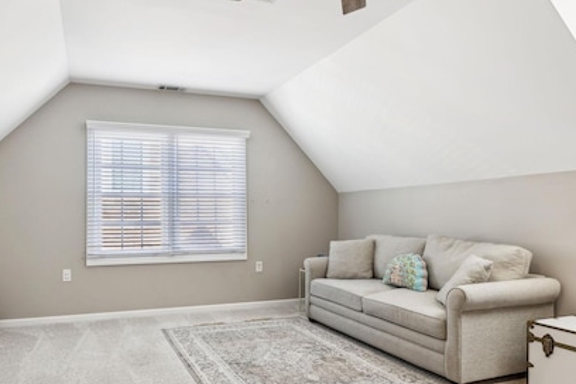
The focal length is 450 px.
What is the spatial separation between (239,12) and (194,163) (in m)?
2.19

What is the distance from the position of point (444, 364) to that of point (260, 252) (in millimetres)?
2707

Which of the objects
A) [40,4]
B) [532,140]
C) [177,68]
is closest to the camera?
[40,4]

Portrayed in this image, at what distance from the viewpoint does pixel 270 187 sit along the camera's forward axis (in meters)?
5.46

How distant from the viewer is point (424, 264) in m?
4.03

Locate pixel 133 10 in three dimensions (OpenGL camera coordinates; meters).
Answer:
(-1.08, 1.26, -3.07)

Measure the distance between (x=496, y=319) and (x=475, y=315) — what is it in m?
0.19

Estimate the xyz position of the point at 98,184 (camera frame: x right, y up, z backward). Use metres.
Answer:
(-2.02, 0.09, -4.52)

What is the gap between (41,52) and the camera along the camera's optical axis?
3.22 m

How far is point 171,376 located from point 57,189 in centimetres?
247

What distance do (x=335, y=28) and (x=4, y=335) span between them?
3895mm

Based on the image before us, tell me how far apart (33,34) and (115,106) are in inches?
71.1

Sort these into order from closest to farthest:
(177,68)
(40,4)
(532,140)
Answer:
(40,4), (532,140), (177,68)

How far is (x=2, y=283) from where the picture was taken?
403cm

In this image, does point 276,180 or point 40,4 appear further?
point 276,180

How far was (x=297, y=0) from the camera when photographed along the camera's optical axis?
3061 millimetres

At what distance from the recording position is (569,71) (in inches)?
114

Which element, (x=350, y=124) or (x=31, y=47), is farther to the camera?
(x=350, y=124)

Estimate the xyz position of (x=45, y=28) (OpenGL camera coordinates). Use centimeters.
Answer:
(-168, 113, -296)

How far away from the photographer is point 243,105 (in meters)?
5.37

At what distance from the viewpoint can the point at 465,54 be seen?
10.6 ft

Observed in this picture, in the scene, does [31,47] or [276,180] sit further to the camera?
[276,180]

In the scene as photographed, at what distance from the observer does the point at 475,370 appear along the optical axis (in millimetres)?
3008
